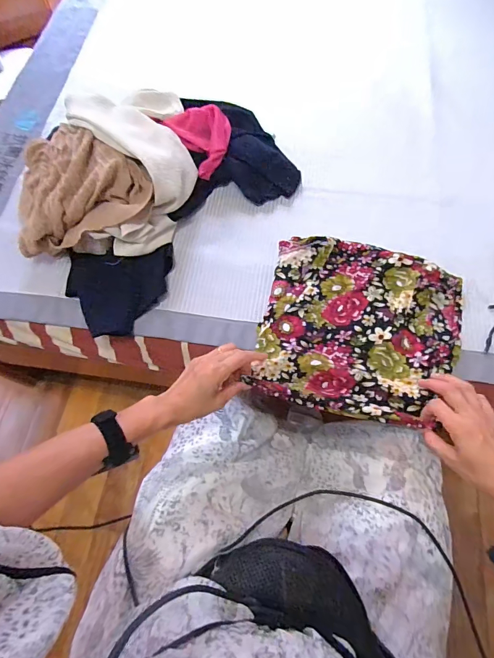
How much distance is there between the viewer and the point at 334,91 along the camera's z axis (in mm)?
816

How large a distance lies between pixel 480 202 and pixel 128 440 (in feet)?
2.412

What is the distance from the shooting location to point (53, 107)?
2.700 ft

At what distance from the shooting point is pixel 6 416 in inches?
45.46

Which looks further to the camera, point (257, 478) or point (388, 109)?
point (388, 109)

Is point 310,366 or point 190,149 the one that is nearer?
point 310,366

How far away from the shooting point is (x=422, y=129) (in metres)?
0.783

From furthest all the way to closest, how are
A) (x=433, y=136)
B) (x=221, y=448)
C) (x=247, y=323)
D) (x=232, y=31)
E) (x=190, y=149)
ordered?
(x=232, y=31), (x=433, y=136), (x=190, y=149), (x=247, y=323), (x=221, y=448)

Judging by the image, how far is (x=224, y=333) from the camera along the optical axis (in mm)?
633

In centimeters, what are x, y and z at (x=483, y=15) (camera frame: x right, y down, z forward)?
(58.6, -77.7, 92.7)

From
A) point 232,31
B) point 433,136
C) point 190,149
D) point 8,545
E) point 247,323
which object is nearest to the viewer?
point 8,545

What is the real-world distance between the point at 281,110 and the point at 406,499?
2.460ft

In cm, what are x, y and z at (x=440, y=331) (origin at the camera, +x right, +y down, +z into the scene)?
(30.5, 0.4, 58.8)

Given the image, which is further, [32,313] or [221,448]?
[32,313]

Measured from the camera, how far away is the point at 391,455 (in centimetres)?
55.1

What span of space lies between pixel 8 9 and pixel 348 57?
148.2 cm

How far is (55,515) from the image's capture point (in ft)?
3.160

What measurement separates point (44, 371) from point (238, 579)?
93.1 centimetres

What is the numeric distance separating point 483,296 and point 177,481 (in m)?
0.571

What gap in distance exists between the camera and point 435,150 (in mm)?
765

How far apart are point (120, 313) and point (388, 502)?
497 mm

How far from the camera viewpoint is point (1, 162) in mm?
765

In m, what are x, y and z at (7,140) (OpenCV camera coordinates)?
(-0.503, -0.396, 0.785)
